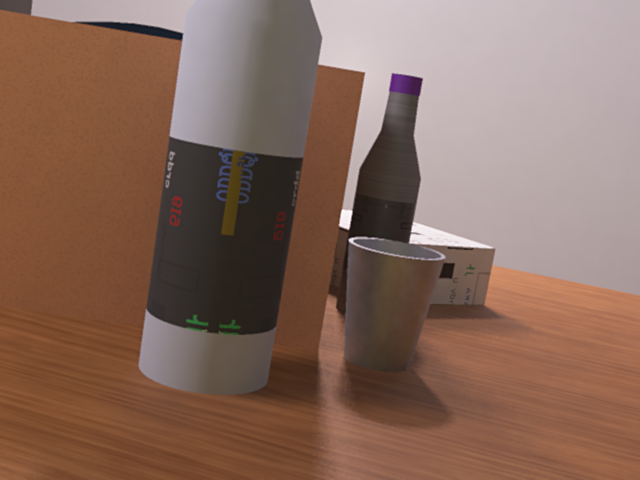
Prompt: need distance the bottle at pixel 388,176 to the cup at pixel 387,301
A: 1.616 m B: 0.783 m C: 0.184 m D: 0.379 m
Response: C: 0.184 m

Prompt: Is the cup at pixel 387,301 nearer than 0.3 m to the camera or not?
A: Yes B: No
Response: B: No

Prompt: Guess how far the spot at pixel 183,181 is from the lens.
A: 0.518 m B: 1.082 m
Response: A: 0.518 m

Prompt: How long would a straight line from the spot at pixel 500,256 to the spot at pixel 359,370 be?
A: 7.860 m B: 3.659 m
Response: B: 3.659 m

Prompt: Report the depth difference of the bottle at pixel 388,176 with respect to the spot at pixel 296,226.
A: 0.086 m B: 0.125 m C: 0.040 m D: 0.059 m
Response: B: 0.125 m

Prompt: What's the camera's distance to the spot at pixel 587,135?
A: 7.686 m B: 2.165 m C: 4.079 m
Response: C: 4.079 m

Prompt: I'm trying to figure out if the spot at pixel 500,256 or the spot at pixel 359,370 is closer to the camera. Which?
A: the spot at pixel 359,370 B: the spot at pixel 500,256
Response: A: the spot at pixel 359,370

